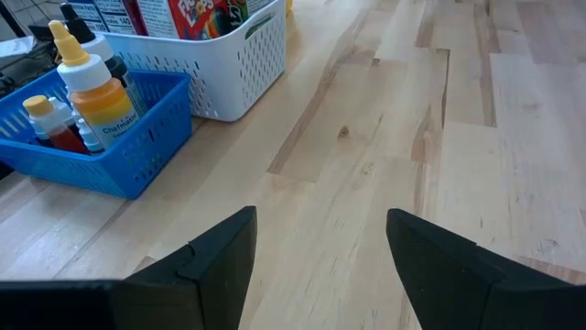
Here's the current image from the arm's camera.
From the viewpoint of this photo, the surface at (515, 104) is 28.0 centimeters away.
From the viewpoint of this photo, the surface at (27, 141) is 26.5 centimeters away.
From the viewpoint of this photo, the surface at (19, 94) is 26.1 centimeters away.
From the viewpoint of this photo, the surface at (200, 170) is 25.3 centimeters away.
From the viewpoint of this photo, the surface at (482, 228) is 19.2 centimeters away.
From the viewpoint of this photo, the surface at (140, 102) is 26.3 centimeters away.
